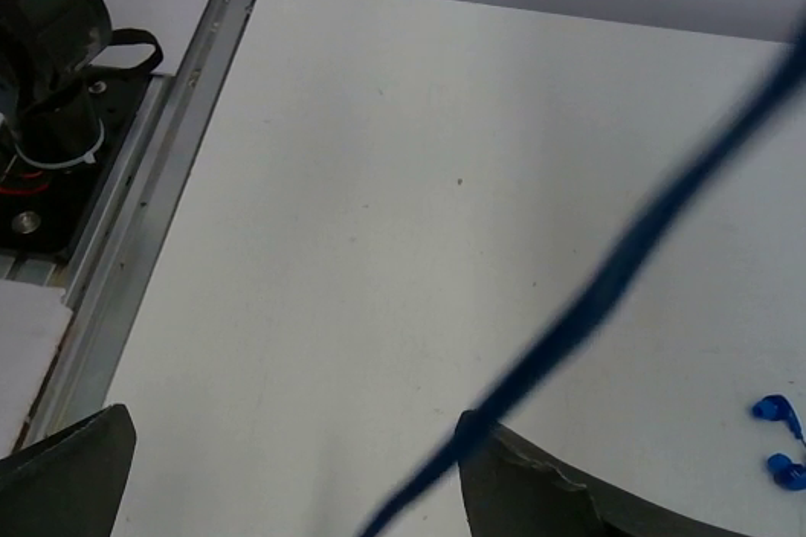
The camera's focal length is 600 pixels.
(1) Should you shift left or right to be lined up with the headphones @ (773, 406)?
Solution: right
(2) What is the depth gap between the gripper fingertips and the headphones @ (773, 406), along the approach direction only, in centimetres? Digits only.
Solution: 13
